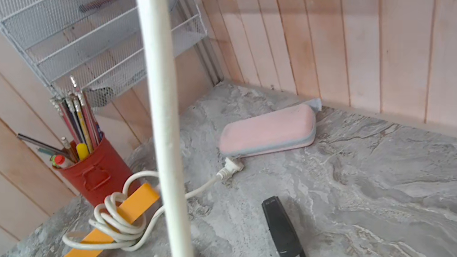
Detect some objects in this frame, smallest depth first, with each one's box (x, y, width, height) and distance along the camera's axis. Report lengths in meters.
- pink zippered case: [219, 103, 97, 54], 0.505 m
- red pencil cup: [58, 138, 81, 68], 0.515 m

